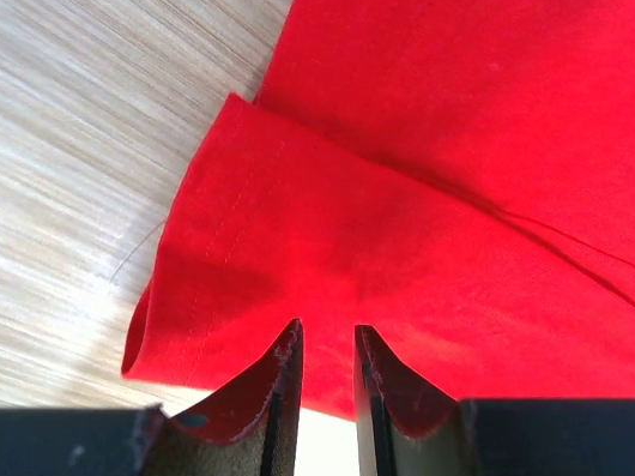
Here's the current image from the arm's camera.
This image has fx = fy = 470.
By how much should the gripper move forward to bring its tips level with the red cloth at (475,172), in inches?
About 0.6in.
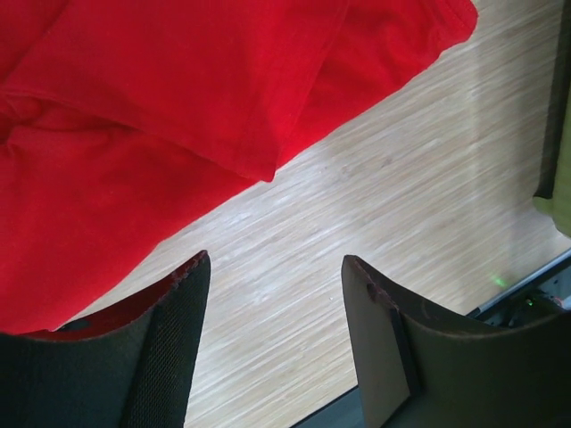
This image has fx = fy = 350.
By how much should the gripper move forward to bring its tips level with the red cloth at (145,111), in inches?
About 2.2in.
